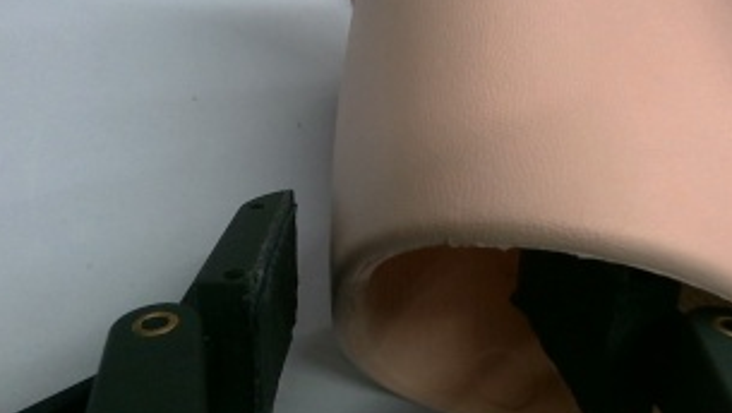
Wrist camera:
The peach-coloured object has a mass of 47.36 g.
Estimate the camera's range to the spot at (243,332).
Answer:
About 70 mm
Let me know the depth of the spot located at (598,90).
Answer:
About 64 mm
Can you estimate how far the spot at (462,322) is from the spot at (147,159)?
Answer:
About 90 mm
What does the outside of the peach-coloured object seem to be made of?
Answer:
Leather or imitation leather
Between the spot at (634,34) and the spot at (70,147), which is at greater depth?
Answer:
The spot at (70,147)
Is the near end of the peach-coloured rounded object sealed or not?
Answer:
Not sealed; it is hollow
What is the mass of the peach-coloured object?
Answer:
47.36 g
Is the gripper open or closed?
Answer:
The gripper is open, with its two fingers apart.
